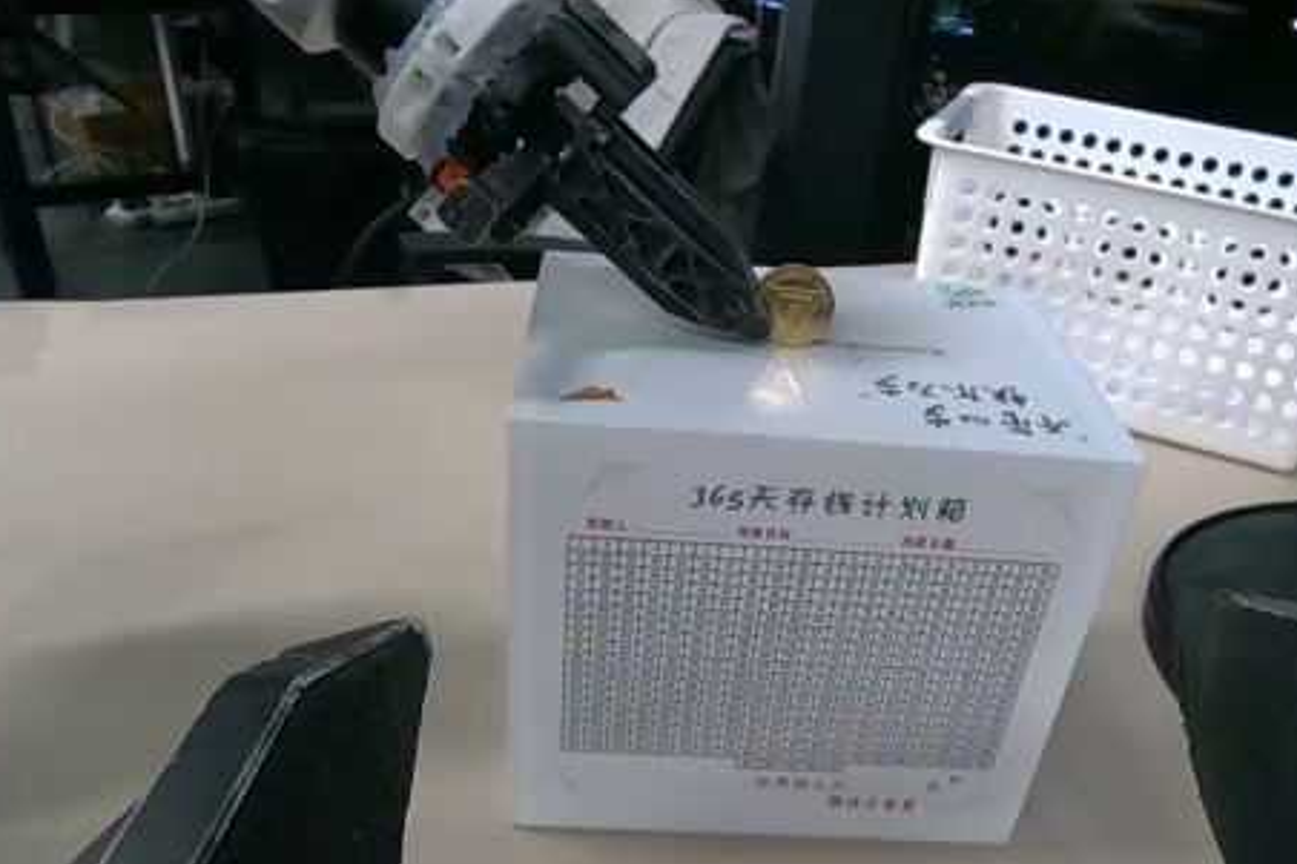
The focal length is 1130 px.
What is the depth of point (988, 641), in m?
0.308
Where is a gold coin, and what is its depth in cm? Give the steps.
Location: (796, 294)
Edge pixels: (797, 265), (797, 343)
Size in pixels = 343 - 265 = 78 px
Physical size ≈ 2.2 cm
Depth = focal length · physical size / size in pixels = 1130 · 2.2 / 78 = 31.9 cm
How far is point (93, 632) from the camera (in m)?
0.401
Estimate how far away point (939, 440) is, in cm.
28.5
